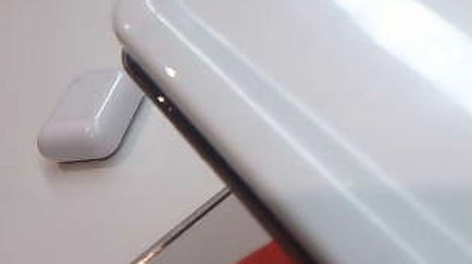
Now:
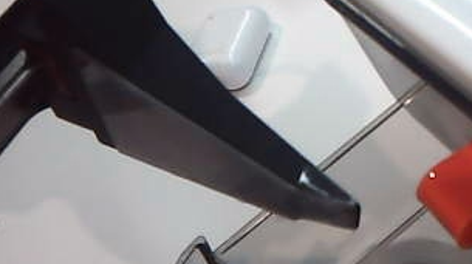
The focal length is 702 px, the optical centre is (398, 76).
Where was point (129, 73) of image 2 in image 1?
moved
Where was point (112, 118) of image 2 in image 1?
moved
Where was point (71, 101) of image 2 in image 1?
moved
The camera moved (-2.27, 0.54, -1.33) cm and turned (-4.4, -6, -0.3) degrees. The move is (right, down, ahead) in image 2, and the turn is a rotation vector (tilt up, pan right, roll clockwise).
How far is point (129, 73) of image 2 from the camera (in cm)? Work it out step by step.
In image 1: it moved, so can't triangulate
Depth ≈ 15.3 cm
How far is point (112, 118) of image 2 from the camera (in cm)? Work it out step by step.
In image 1: it moved, so can't triangulate
Depth ≈ 15.5 cm
